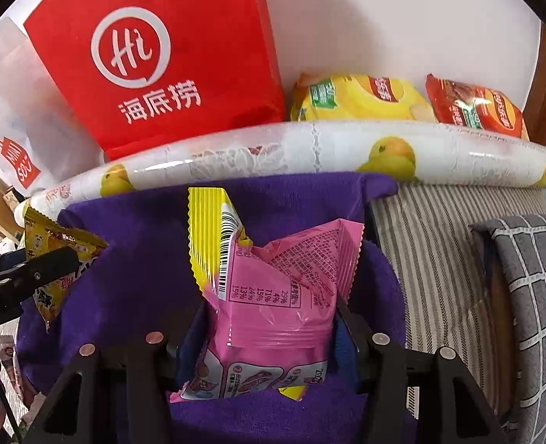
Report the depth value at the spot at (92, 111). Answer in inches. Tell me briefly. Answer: The range from the camera to the spot at (92, 111) is 7.4 inches.
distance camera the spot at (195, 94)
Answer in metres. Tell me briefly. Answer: The distance from the camera to the spot at (195, 94) is 0.184 metres.
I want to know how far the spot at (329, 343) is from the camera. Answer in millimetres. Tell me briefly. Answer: In this image, the depth of the spot at (329, 343) is roughly 89 millimetres.
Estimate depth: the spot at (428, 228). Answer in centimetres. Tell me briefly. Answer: The camera is separated from the spot at (428, 228) by 17.5 centimetres.
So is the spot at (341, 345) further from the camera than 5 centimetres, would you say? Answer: yes
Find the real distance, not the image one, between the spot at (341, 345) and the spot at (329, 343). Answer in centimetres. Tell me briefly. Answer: The straight-line distance between the spot at (341, 345) and the spot at (329, 343) is 0.8 centimetres.
